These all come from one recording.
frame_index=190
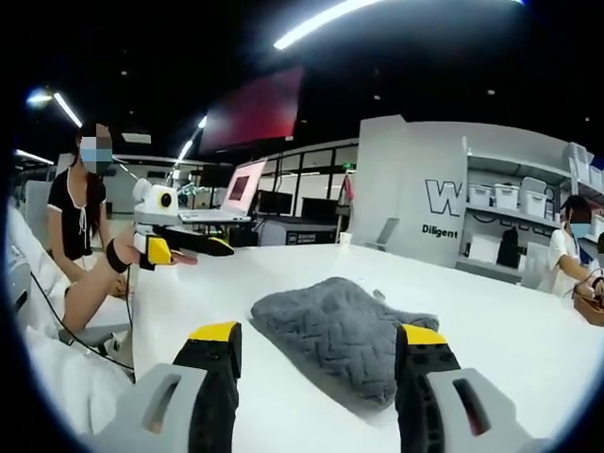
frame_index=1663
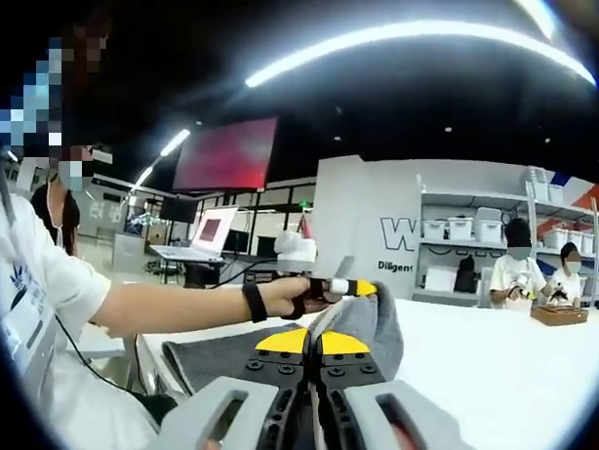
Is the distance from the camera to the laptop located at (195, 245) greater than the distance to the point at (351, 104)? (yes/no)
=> no
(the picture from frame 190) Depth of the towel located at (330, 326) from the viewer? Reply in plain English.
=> 0.220m.
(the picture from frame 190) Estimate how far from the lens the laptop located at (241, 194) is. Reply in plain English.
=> The camera is 0.799m from the laptop located at (241, 194).
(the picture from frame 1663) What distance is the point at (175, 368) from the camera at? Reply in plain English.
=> It's roughly 0.205m from the lens.
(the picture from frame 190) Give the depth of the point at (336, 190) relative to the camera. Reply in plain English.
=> Roughly 4.067m from the viewpoint.
